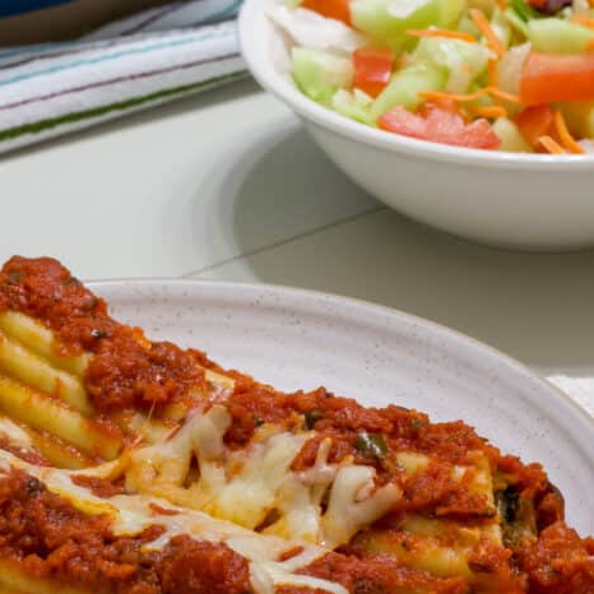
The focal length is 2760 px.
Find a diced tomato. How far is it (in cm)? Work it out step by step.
Position in the image: (440, 128)
Endpoints: (380, 117), (499, 139)
Apparent size = sqrt((499 - 380)^2 + (139 - 117)^2) = 121 px
Real size: about 2.5 cm
Distance = focal length * real size / apparent size = 2760 * 2.5 / 121 = 57.0 cm
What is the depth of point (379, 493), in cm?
42.4
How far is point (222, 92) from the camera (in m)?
0.679
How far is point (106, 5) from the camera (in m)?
0.719
